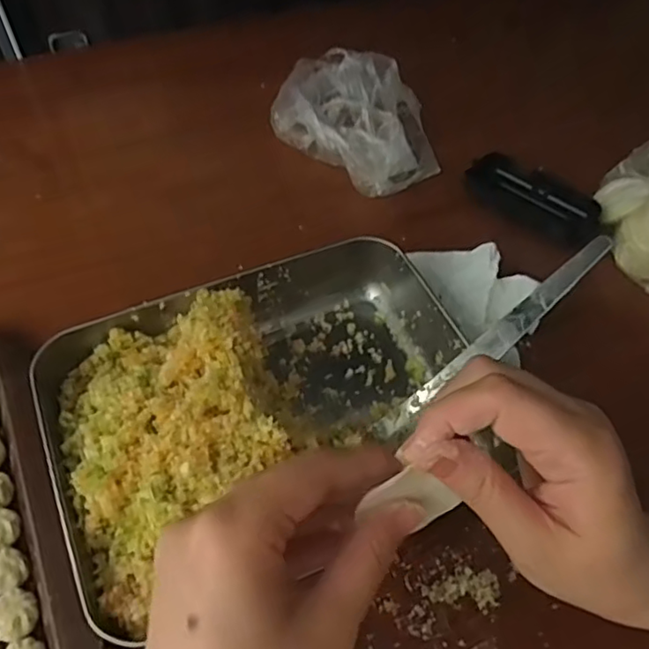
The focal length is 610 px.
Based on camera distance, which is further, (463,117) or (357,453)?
(463,117)

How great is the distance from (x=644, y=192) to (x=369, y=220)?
22.1 cm

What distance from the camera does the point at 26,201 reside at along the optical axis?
517 mm

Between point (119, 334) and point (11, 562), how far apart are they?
0.144 meters

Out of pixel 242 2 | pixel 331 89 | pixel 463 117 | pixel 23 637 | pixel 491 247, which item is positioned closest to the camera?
pixel 23 637

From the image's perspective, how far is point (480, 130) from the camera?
102.7 centimetres

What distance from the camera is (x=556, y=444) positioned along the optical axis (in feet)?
0.723

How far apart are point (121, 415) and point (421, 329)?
0.207 m

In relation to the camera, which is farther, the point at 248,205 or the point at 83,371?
the point at 248,205

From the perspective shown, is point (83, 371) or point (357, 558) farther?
point (83, 371)

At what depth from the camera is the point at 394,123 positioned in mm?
552

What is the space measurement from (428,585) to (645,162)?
389 mm

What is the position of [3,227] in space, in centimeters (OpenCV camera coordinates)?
(-25.9, -7.8, 49.4)

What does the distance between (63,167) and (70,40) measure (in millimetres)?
286

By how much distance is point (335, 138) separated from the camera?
515mm

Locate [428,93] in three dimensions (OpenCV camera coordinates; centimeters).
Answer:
(16.2, -36.1, 95.3)

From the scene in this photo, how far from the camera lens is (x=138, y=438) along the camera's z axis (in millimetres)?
328

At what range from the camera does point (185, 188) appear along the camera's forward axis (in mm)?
556

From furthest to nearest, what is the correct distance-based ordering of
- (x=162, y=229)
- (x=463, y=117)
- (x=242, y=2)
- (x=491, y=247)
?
(x=463, y=117), (x=242, y=2), (x=162, y=229), (x=491, y=247)

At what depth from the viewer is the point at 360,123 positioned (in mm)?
538

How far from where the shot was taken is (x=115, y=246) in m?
0.489

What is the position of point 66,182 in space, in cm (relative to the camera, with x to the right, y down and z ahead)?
(-23.0, -12.6, 54.5)

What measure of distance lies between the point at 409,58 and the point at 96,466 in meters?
0.809
